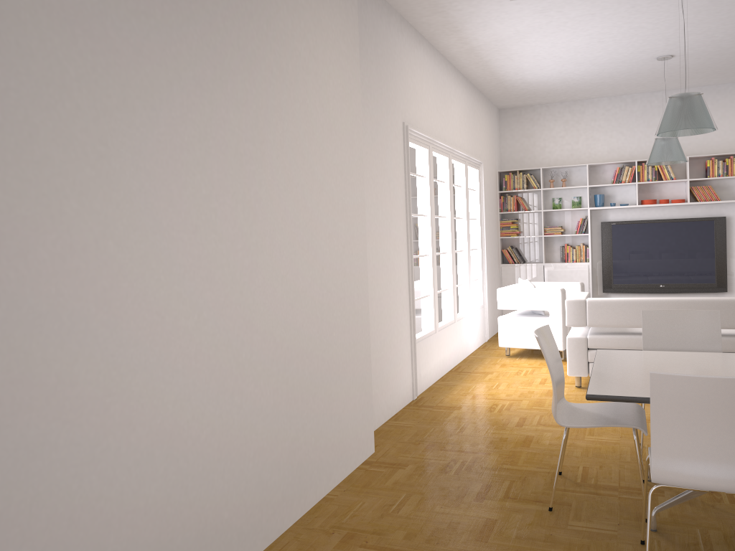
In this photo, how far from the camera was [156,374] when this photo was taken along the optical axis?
7.89ft

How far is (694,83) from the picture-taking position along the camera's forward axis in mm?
8946

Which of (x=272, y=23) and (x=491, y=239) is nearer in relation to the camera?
(x=272, y=23)

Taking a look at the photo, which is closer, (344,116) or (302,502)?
(302,502)

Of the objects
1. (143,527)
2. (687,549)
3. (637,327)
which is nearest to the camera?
(143,527)

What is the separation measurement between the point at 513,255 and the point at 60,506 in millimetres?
8683

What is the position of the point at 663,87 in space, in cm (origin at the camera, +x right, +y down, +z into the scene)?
(423, -250, 910)

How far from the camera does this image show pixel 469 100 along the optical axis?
27.1ft

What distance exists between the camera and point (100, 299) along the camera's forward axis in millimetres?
2157

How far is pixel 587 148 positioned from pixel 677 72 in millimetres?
1801

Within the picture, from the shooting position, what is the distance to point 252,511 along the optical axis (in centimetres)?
299

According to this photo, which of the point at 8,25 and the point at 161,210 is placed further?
the point at 161,210

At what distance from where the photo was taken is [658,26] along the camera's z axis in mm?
6377

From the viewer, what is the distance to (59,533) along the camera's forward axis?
6.49ft

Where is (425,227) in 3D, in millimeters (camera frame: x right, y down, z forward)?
(587, -357, 6468)

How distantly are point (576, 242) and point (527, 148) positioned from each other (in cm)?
168

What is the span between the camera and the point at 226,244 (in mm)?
2842

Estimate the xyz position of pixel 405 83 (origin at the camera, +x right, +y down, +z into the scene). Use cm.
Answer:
(35, -164, 583)

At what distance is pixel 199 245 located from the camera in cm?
266

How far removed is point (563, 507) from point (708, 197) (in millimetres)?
7002

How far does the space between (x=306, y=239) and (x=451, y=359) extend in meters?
3.96

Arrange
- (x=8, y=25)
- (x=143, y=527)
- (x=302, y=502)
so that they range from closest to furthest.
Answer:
(x=8, y=25) < (x=143, y=527) < (x=302, y=502)

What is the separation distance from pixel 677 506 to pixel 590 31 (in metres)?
4.80
